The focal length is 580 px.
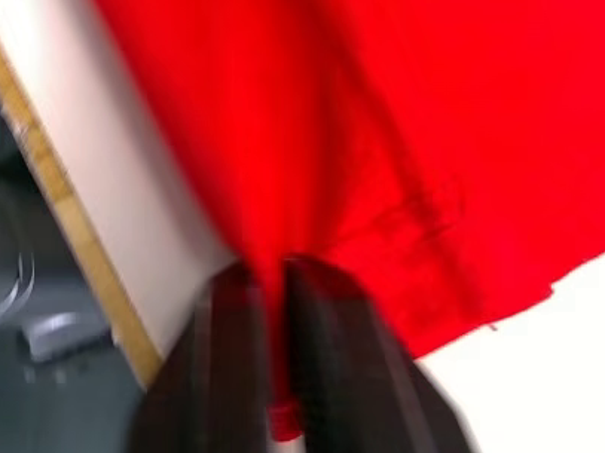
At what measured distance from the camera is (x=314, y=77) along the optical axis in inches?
4.04

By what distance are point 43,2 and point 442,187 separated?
81 millimetres

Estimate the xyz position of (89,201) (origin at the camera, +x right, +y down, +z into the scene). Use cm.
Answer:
(-3.7, -0.4, 9.9)

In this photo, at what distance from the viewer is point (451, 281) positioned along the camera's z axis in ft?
0.325

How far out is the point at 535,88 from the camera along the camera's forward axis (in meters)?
0.109

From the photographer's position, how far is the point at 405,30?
0.106 metres

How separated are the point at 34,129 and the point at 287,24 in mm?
49

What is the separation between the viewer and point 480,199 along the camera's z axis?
0.102 m

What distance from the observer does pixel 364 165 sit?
101 mm

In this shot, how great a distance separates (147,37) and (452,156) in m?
0.057

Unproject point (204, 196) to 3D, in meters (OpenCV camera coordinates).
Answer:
(-0.017, -0.005, 0.098)

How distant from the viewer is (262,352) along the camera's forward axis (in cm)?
7.0

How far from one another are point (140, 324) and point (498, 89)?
76mm

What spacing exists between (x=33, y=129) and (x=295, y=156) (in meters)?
0.047

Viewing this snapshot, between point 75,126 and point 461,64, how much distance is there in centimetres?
7.1

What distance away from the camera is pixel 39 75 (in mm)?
102

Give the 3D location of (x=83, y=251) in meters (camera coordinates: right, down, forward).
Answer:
(-0.038, 0.004, 0.098)

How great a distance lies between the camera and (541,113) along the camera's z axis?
0.108 m
